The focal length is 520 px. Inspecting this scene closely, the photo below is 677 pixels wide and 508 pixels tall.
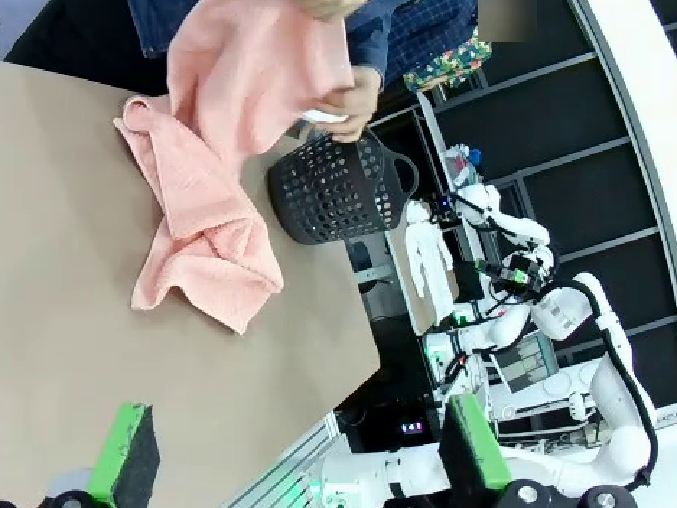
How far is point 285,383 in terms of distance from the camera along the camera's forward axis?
0.86 metres

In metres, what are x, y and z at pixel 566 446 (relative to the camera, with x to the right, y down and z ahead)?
(2.139, 1.761, 4.338)

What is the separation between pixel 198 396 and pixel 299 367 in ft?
0.95

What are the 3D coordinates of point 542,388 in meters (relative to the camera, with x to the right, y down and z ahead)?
(1.221, 0.792, 2.904)

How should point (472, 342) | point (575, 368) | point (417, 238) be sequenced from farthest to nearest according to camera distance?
point (575, 368) → point (417, 238) → point (472, 342)

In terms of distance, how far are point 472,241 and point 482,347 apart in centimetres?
233.4

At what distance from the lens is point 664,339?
3.84 metres

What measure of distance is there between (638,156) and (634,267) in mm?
912

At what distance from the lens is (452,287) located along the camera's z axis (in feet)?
9.42

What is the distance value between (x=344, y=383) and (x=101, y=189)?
0.66m

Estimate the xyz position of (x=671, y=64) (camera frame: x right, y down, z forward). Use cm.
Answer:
(268.0, -151.3, 341.2)

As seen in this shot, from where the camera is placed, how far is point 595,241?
407.0cm

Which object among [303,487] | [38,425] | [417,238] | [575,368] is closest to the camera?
[38,425]

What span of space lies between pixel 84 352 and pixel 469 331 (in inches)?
72.00

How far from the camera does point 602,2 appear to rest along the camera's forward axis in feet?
11.61

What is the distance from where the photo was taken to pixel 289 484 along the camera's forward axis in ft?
3.35

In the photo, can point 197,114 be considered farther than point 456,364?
No

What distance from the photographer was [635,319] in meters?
3.95

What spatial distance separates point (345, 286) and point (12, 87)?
0.87m

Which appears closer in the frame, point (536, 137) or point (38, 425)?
point (38, 425)

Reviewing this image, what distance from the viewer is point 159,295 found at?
0.62 meters

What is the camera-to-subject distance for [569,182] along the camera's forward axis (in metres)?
4.09
